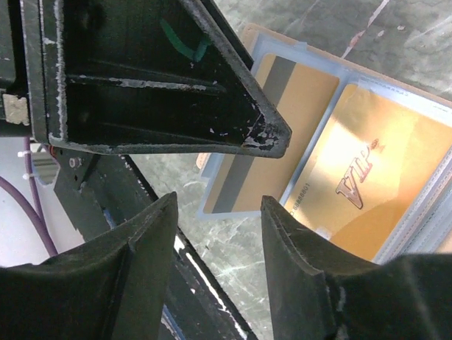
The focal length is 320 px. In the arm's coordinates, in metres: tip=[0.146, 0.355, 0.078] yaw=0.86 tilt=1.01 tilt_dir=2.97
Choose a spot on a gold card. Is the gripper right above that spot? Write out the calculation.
Gold card: at (383, 144)
Spot straight below the gripper: (243, 196)
Offset right in the image ≈ 0.060 m
Offset up in the image ≈ 0.027 m
Image right, in the arm's axes = (cos(yaw), sin(yaw)) = (cos(0.86), sin(0.86)) = (0.652, 0.758)
Image up, in the arm's axes = (-sin(yaw), cos(yaw)) = (-0.758, 0.652)
Move = offset right × image right + offset up × image up = 0.060 × (0.652, 0.758) + 0.027 × (-0.758, 0.652) = (0.019, 0.063) m
New position = tip + move = (0.146, 0.355) + (0.019, 0.063) = (0.165, 0.418) m
Distance to move = √(0.019² + 0.063²) = 0.066 m
Lined up (within 0.02 m)? 0.066 ≥ 0.02, so no
